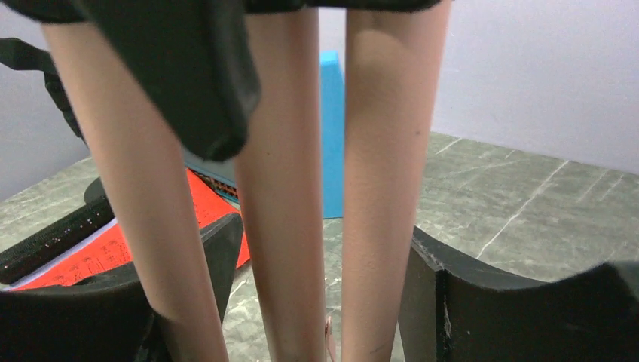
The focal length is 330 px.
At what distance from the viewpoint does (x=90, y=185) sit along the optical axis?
0.539 meters

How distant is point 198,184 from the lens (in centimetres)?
49.0

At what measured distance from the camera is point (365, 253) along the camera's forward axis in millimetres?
63

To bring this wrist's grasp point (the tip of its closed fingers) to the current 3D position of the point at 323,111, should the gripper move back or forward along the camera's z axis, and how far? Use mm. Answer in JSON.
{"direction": "forward", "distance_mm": 209}

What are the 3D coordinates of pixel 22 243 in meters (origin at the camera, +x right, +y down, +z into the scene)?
(-0.390, 0.083, 0.417)

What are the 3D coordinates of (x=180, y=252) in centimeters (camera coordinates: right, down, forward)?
(-2.7, 1.3, 6.0)

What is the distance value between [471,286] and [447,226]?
357mm

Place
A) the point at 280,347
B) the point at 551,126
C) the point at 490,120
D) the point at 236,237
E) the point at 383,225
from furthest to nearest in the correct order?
the point at 490,120 > the point at 551,126 > the point at 236,237 > the point at 280,347 > the point at 383,225

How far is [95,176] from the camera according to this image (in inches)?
23.29

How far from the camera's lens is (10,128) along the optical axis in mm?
566

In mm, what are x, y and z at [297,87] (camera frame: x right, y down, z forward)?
(-5, -15, 54)

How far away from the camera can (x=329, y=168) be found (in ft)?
1.300

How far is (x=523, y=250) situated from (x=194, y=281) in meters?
0.386

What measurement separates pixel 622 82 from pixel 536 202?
0.568 ft

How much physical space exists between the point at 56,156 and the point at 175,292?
75.0 cm

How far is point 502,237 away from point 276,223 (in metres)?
0.383

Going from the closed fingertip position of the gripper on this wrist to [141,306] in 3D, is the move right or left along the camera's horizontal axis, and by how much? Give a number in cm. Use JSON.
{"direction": "left", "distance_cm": 3.4}

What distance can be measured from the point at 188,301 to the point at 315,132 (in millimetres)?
43

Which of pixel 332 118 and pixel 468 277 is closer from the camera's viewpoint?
pixel 468 277

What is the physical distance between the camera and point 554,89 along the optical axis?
434 millimetres

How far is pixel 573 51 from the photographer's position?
0.402 metres

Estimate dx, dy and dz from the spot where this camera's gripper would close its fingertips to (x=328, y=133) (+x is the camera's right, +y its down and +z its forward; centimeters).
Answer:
(0.9, -7.1, 22.3)

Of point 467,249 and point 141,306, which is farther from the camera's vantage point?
point 467,249

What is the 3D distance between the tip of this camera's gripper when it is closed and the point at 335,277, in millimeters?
232

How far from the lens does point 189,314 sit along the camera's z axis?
0.067 meters

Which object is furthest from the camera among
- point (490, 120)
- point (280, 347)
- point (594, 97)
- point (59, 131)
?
point (59, 131)
